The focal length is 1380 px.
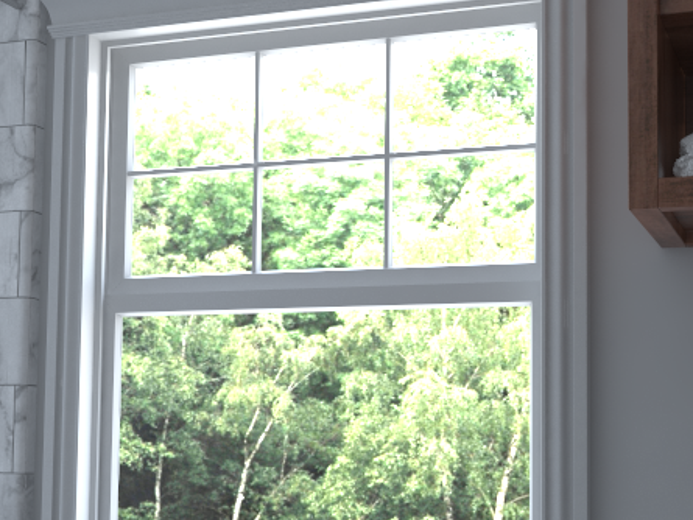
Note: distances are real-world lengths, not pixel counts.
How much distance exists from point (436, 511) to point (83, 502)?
1216 centimetres

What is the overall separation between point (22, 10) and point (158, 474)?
12456mm

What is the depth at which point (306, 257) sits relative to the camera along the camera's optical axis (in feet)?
50.6

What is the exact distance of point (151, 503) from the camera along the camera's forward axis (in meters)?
14.6

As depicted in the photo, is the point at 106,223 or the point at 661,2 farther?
the point at 106,223

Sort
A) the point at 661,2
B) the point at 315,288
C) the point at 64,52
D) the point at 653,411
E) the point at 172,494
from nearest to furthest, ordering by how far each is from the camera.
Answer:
1. the point at 661,2
2. the point at 653,411
3. the point at 315,288
4. the point at 64,52
5. the point at 172,494

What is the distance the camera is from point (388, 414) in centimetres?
1474

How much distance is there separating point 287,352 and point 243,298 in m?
12.6

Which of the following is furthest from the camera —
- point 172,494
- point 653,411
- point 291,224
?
point 291,224

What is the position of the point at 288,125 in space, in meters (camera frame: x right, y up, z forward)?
(-0.67, 1.54, 15.96)

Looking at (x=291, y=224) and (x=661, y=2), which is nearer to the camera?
(x=661, y=2)

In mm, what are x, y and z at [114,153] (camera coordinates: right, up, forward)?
(-442, 202, 2631)

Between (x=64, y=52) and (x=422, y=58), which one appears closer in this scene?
(x=64, y=52)

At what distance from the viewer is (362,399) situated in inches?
583

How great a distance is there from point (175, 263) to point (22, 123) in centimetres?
1297

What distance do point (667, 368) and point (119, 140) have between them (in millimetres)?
1114

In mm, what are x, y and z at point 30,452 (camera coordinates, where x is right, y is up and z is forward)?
(-583, -354, 2509)

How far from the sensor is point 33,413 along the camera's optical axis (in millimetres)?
2524

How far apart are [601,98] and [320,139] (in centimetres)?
1368

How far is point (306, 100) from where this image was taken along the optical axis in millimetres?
16030

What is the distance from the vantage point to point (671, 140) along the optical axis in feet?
6.61

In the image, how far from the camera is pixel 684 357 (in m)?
2.16

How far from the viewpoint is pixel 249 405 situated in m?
14.9
